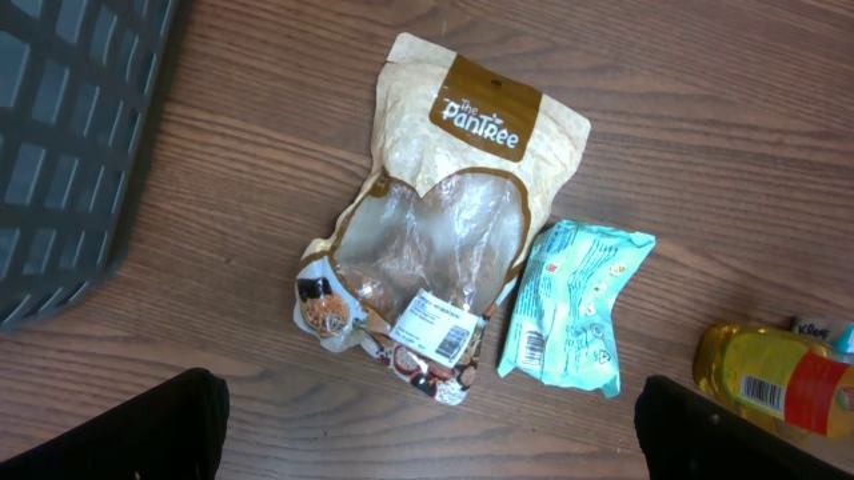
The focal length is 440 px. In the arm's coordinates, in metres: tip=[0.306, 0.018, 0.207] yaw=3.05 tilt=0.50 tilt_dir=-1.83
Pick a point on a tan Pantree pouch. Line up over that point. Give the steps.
Tan Pantree pouch: pixel (404, 280)
Going straight down, the gripper lands at: (399, 304)
Error right in the image ≈ 0.004 m
Error up in the image ≈ 0.015 m
Image right, in the arm's axes = (cos(yaw), sin(yaw)) = (cos(3.05), sin(3.05)) = (-0.996, 0.091)
Image up, in the arm's axes = (-sin(yaw), cos(yaw)) = (-0.091, -0.996)
Move = error right × image right + error up × image up = 0.004 × (-0.996, 0.091) + 0.015 × (-0.091, -0.996) = (-0.005, -0.015) m
Goal = tip + move = (0.306, 0.018) + (-0.005, -0.015) = (0.301, 0.003) m
Length of the move = √((-0.005)² + (-0.015)²) = 0.016 m
Already lined up (within 0.02 m)? 0.016 < 0.02, so yes
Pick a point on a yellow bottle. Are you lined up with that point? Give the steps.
Yellow bottle: pixel (778, 378)
Going straight down, the gripper lands at: (399, 304)
Error right in the image ≈ 0.234 m
Error up in the image ≈ -0.043 m
Image right, in the arm's axes = (cos(yaw), sin(yaw)) = (cos(3.05), sin(3.05)) = (-0.996, 0.091)
Image up, in the arm's axes = (-sin(yaw), cos(yaw)) = (-0.091, -0.996)
Move = error right × image right + error up × image up = 0.234 × (-0.996, 0.091) + (-0.043) × (-0.091, -0.996) = (-0.229, 0.064) m
Goal = tip + move = (0.306, 0.018) + (-0.229, 0.064) = (0.077, 0.082) m
Length of the move = √((-0.229)² + 0.064²) = 0.238 m
Lined up (within 0.02 m)? 0.238 ≥ 0.02, so no
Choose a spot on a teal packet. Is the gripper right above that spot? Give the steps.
Teal packet: pixel (585, 260)
Going straight down, the gripper lands at: (399, 304)
Error right in the image ≈ 0.123 m
Error up in the image ≈ 0.029 m
Image right, in the arm's axes = (cos(yaw), sin(yaw)) = (cos(3.05), sin(3.05)) = (-0.996, 0.091)
Image up, in the arm's axes = (-sin(yaw), cos(yaw)) = (-0.091, -0.996)
Move = error right × image right + error up × image up = 0.123 × (-0.996, 0.091) + 0.029 × (-0.091, -0.996) = (-0.125, -0.018) m
Goal = tip + move = (0.306, 0.018) + (-0.125, -0.018) = (0.181, 0.000) m
Length of the move = √((-0.125)² + (-0.018)²) = 0.126 m
Lined up (within 0.02 m)? 0.126 ≥ 0.02, so no
